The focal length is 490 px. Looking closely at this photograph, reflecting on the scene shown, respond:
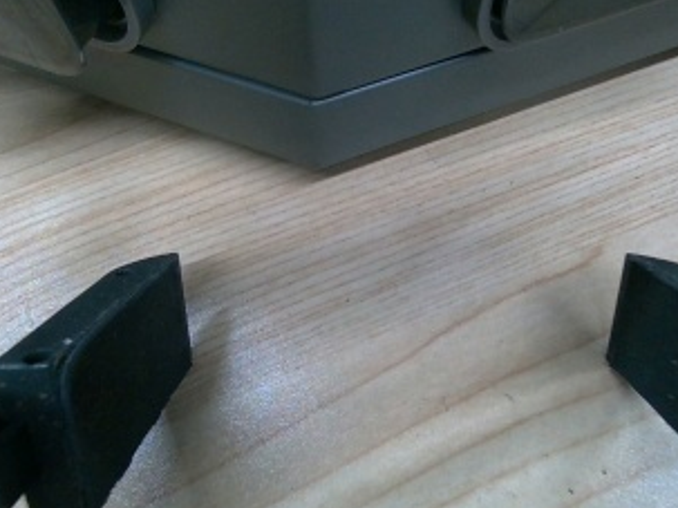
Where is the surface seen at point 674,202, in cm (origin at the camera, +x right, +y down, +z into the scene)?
(8.2, -1.3, 11.6)

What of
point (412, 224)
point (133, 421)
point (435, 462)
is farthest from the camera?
point (412, 224)

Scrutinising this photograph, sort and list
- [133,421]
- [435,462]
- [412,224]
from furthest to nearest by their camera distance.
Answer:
[412,224]
[435,462]
[133,421]

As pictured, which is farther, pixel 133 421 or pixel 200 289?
pixel 200 289

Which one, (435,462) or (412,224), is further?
(412,224)

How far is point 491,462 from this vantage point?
91 millimetres

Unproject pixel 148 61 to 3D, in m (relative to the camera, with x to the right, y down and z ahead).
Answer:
(-0.039, -0.039, 0.100)

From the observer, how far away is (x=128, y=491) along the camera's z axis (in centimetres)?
9.0

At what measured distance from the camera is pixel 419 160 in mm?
123

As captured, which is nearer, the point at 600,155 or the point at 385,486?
the point at 385,486

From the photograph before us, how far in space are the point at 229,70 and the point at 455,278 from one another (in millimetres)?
64

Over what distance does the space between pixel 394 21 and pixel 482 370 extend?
0.226 feet

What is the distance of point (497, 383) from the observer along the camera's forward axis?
0.320 feet

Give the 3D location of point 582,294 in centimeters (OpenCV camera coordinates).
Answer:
(5.4, 0.9, 10.6)

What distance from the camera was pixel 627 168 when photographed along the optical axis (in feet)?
0.40

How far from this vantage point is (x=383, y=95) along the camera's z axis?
0.317 ft

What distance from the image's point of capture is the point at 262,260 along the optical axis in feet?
0.37

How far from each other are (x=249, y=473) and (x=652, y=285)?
77 mm

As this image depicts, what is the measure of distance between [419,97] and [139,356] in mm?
73

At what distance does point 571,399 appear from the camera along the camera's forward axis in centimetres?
9.6

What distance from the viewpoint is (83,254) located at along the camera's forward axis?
11.3 cm

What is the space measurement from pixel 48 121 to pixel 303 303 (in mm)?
88

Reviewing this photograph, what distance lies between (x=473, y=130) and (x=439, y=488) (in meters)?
0.09
